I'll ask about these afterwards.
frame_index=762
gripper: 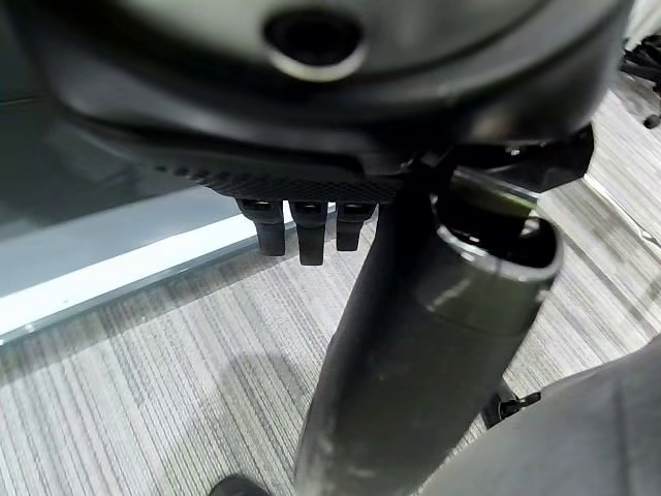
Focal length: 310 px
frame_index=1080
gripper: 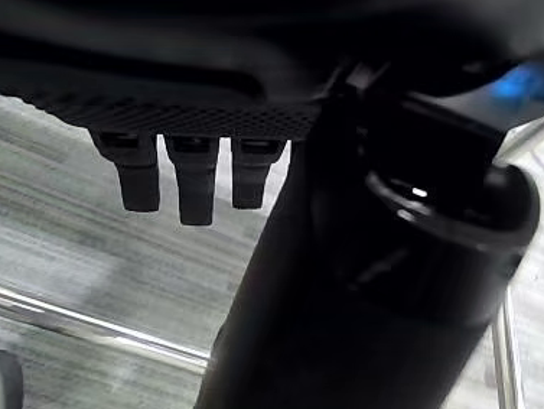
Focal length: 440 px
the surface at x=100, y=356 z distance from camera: 57.6 centimetres
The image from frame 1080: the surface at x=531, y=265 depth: 93.6 centimetres
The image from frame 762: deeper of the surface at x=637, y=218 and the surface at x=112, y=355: the surface at x=637, y=218
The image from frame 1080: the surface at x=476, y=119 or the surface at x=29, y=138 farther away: the surface at x=29, y=138
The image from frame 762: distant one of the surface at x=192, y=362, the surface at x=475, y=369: the surface at x=192, y=362
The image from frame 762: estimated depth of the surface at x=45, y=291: 34.2 centimetres
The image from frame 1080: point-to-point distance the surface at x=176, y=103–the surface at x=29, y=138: 74.7 centimetres
